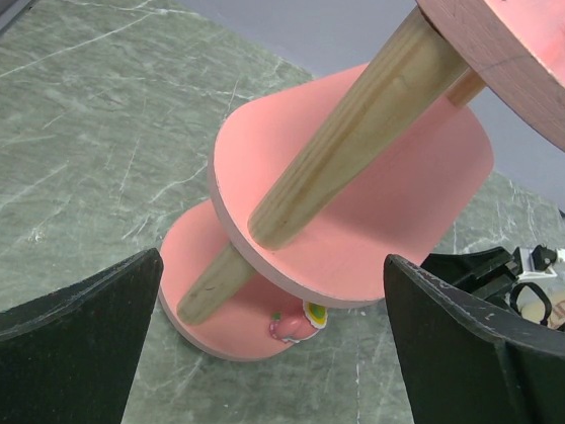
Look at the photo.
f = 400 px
depth from camera for the surface at (472, 84)
(in inches) Reply in plain English. The range from the camera to the surface at (472, 84) is 18.2 in.
depth from camera for the surface at (535, 77)
(in inches) Reply in plain English. The range from the camera to the surface at (535, 77) is 4.8 in.
depth from camera for the surface at (150, 92)
(in inches) Reply in plain English. The range from the camera to the surface at (150, 92) is 20.8 in.
depth from camera for the surface at (374, 387)
(in inches) Reply in plain English. The range from the camera to the surface at (374, 387) is 17.8 in.
depth from camera for the surface at (197, 206)
(in inches) Reply in plain English. The range from the camera to the surface at (197, 206) is 17.1 in.
depth from camera for the surface at (535, 217)
(in inches) Reply in plain English. The range from the camera to the surface at (535, 217) is 33.9 in.
